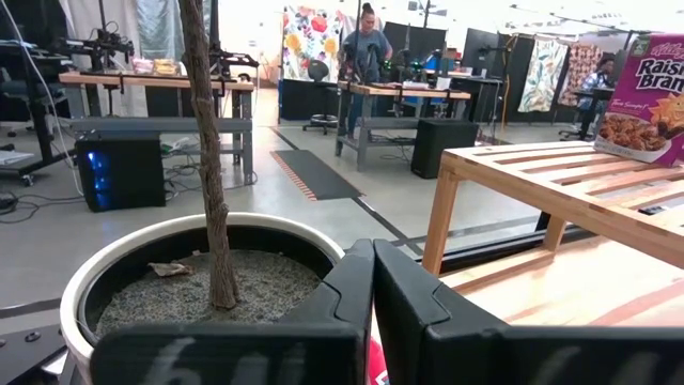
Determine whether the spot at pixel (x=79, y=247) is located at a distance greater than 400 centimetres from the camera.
no
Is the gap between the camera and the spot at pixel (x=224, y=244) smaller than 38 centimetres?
yes
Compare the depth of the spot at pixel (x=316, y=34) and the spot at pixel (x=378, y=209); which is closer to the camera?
the spot at pixel (x=378, y=209)
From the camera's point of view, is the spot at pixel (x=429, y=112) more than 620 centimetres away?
no
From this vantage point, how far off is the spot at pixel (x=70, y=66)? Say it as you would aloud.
two hundred seventy-two centimetres
